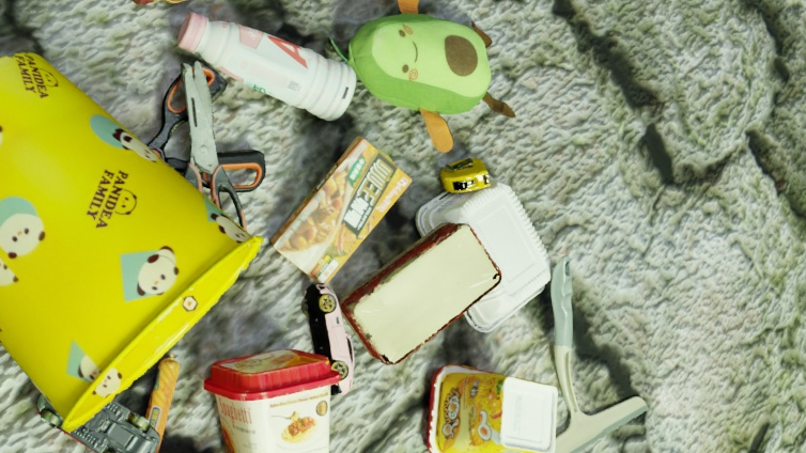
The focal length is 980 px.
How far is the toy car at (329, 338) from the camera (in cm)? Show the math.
Opposite edges: (315, 283), (345, 393)
Real size ≈ 12.3 cm
Size in pixels = √((345 - 315)² + (393 - 283)²) = 114 px
Distance from the camera = focal length · real size / size in pixels = 980 · 12.3 / 114 = 105.7 cm
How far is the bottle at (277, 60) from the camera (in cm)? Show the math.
Opposite edges: (179, 32), (352, 99)
Real size ≈ 20.4 cm
Size in pixels = √((352 - 179)² + (99 - 32)²) = 186 px
Distance from the camera = focal length · real size / size in pixels = 980 · 20.4 / 186 = 107.5 cm
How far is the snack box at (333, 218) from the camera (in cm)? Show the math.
Opposite edges: (388, 155), (295, 266)
Real size ≈ 15.7 cm
Size in pixels = √((388 - 295)² + (266 - 155)²) = 145 px
Distance from the camera = focal length · real size / size in pixels = 980 · 15.7 / 145 = 106.1 cm
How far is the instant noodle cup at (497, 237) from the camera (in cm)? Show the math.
Opposite edges: (443, 192), (510, 317)
Real size ≈ 17.1 cm
Size in pixels = √((510 - 443)² + (317 - 192)²) = 142 px
Distance from the camera = focal length · real size / size in pixels = 980 · 17.1 / 142 = 118.0 cm
